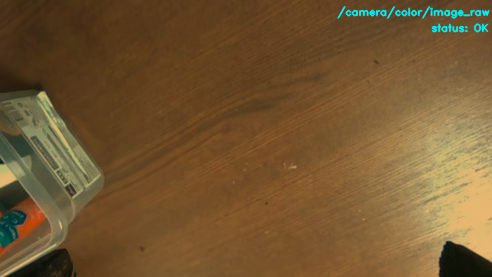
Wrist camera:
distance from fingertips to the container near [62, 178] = 23.4 cm
